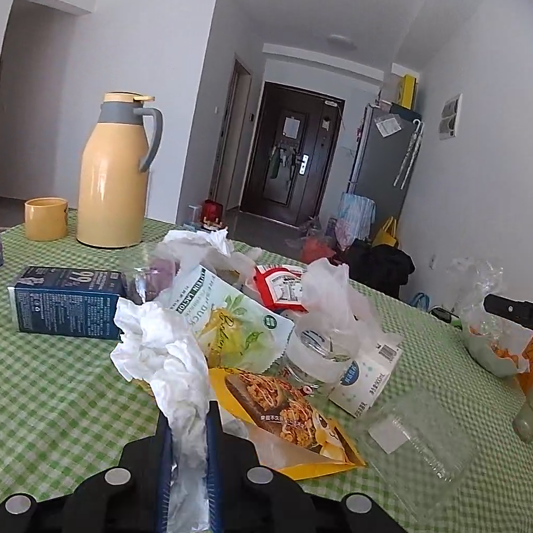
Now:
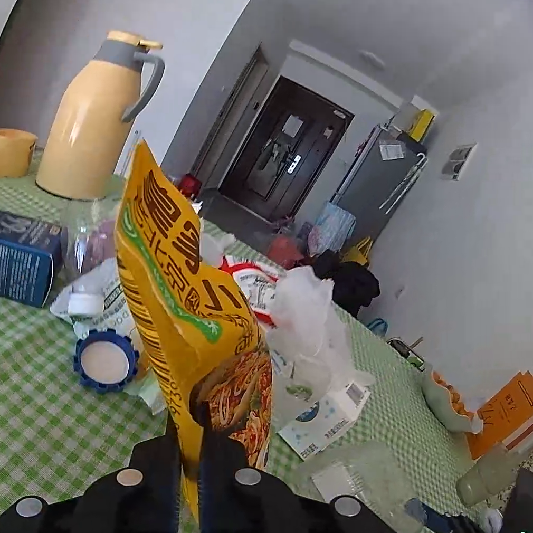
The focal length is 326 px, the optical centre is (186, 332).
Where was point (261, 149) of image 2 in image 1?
[269, 158]
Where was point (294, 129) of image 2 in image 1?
[293, 130]
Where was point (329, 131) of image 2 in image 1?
[326, 123]
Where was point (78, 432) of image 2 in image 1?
hidden
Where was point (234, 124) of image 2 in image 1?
[236, 141]
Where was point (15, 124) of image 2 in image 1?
[35, 191]
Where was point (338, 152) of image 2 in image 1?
[340, 141]
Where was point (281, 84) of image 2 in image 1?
[268, 89]
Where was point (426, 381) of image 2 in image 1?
[466, 336]
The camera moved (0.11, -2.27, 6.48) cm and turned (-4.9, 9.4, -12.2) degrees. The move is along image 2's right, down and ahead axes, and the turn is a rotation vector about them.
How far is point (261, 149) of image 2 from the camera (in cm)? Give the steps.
Same point in image 1: (269, 158)
Lens distortion: too large to triangulate
Estimated depth ≈ 407.7 cm
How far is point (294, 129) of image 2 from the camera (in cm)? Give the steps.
Same point in image 1: (293, 130)
Lens distortion: too large to triangulate
Estimated depth ≈ 377.3 cm
